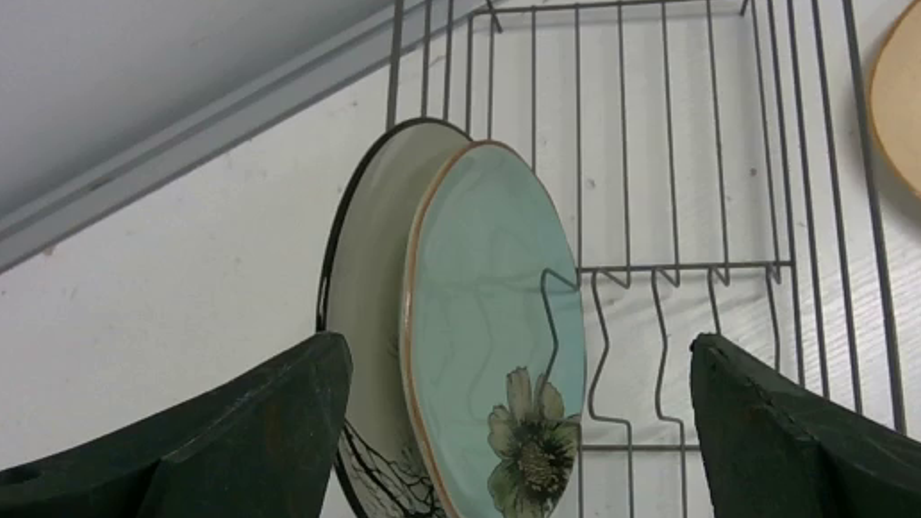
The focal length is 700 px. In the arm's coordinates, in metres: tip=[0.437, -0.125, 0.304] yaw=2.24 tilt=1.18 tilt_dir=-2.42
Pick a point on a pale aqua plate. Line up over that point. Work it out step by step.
Pale aqua plate: at (493, 318)
Where the gripper would land: (594, 434)
Offset right in the image ≈ -0.041 m
Offset up in the image ≈ 0.048 m
Image right, in the arm's axes = (cos(yaw), sin(yaw)) = (cos(2.24), sin(2.24)) = (-0.620, 0.784)
Image up, in the arm's axes = (-sin(yaw), cos(yaw)) = (-0.784, -0.620)
Move = offset right × image right + offset up × image up = -0.041 × (-0.620, 0.784) + 0.048 × (-0.784, -0.620) = (-0.012, -0.062) m
Target = tip + move = (0.437, -0.125) + (-0.012, -0.062) = (0.425, -0.187) m
Length of the move = √((-0.012)² + (-0.062)²) = 0.063 m
Already lined up (within 0.02 m)? 0.063 ≥ 0.02, so no
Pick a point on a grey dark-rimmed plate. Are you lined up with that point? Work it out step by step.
Grey dark-rimmed plate: at (368, 299)
Where the gripper would land: (594, 434)
Offset right in the image ≈ -0.072 m
Offset up in the image ≈ 0.038 m
Image right, in the arm's axes = (cos(yaw), sin(yaw)) = (cos(2.24), sin(2.24)) = (-0.620, 0.784)
Image up, in the arm's axes = (-sin(yaw), cos(yaw)) = (-0.784, -0.620)
Move = offset right × image right + offset up × image up = -0.072 × (-0.620, 0.784) + 0.038 × (-0.784, -0.620) = (0.015, -0.080) m
Target = tip + move = (0.437, -0.125) + (0.015, -0.080) = (0.452, -0.205) m
Length of the move = √(0.015² + (-0.080)²) = 0.081 m
Lined up (within 0.02 m)? 0.081 ≥ 0.02, so no
